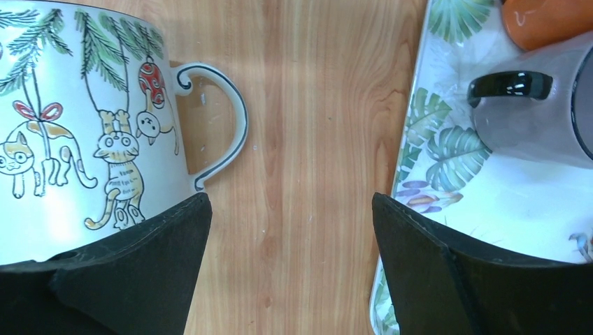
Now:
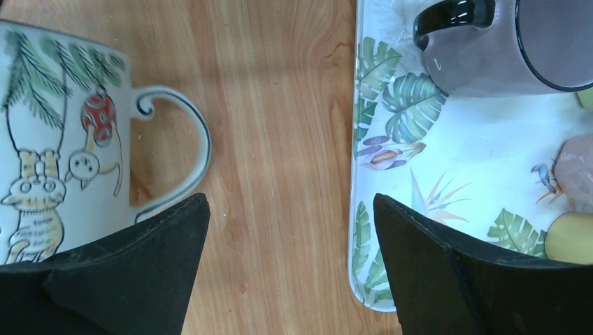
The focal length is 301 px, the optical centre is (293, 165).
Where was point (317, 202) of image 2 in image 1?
[350, 233]
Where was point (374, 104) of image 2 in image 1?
[418, 150]
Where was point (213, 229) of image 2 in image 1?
[251, 242]
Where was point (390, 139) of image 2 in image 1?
[429, 185]
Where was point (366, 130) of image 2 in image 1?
[407, 173]
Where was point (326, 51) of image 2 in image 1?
[381, 96]
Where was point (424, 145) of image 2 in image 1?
[461, 196]
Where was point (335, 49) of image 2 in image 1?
[389, 95]
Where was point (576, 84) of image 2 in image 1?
out of view
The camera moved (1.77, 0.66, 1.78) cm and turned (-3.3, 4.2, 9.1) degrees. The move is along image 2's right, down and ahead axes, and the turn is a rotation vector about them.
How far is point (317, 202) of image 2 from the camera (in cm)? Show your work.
Same point in image 1: (350, 233)
Lens distortion: small
Corrected for the turn = (350, 233) rotated by (3.3, -4.2, -9.1) degrees = (335, 206)
Disparity in x = 335 - 317 = 18 px
Pixels from centre = 335 - 293 = 42 px
Depth = (focal length * move right - pixels from centre * move ahead) / disparity = (301 * 1.77 - 42 * 1.78) / 18 = (532.77 - 74.76) / 18 = 458.01 / 18 = 25.4 cm
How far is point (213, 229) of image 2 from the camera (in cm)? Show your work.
Same point in image 1: (251, 242)
Lens distortion: small
Corrected for the turn = (251, 242) rotated by (3.3, -4.2, -9.1) degrees = (240, 232)
Disparity in x = 240 - 213 = 27 px
Pixels from centre = 240 - 293 = -53 px
Depth = (focal length * move right - pixels from centre * move ahead) / disparity = (301 * 1.77 - (-53) * 1.78) / 27 = (532.77 - (-94.34)) / 27 = 627.11 / 27 = 23.2 cm
